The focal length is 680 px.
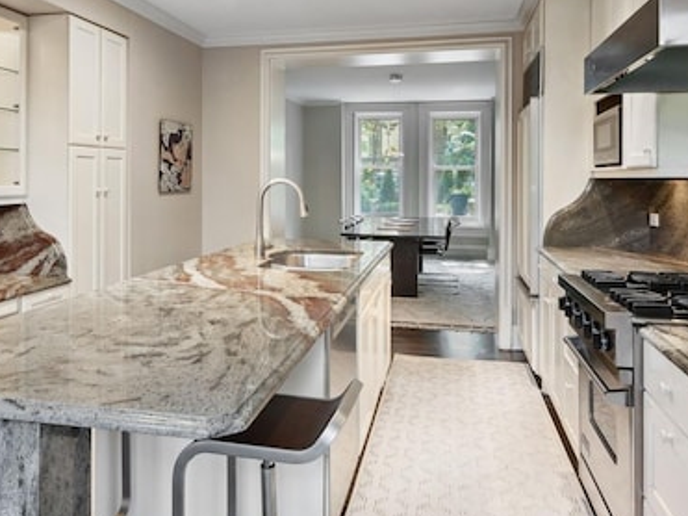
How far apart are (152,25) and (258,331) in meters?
3.72

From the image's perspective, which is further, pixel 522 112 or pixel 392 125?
pixel 392 125

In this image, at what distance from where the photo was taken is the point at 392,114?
37.7 feet

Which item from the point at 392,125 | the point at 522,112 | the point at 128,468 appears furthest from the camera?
the point at 392,125

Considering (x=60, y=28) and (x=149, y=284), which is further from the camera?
(x=60, y=28)

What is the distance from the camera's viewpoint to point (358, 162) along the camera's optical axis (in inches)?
460

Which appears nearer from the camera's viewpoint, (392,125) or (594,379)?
(594,379)

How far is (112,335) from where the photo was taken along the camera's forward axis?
163cm

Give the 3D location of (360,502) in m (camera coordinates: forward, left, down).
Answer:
(2.81, -0.06, 0.98)

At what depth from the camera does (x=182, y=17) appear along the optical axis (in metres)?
4.89

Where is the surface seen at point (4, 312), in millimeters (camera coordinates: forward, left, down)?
(3199, 1669, 271)

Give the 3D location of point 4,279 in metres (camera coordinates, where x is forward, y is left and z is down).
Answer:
(3.56, 1.86, 0.12)

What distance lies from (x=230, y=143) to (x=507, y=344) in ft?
9.03

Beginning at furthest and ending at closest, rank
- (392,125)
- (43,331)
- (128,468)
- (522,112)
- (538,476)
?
(392,125)
(522,112)
(538,476)
(128,468)
(43,331)

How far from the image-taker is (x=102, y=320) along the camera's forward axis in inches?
71.3

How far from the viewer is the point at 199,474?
2232mm

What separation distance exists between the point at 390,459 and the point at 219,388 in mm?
2192

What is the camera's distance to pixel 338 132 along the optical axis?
38.0 ft

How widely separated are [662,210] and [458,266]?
6798mm

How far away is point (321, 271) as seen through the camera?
2.89 metres

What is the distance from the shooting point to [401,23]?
16.9 ft

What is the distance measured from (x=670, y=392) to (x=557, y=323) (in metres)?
1.82

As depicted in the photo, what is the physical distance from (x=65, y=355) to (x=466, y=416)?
2.85 metres
